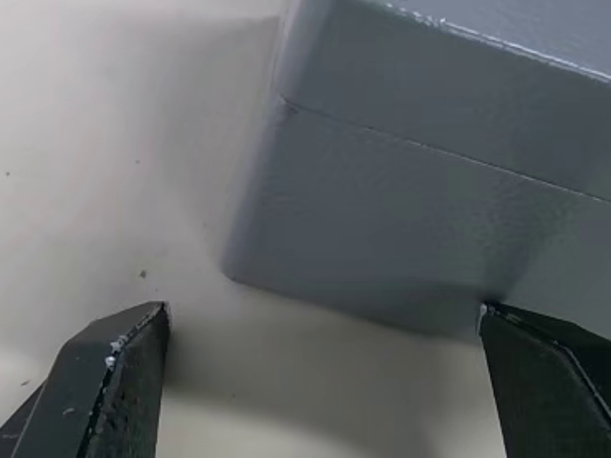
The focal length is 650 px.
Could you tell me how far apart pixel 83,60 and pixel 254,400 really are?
roughly 8 cm
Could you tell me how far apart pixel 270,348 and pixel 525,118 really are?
roughly 5 cm
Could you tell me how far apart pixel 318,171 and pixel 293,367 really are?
roughly 4 cm
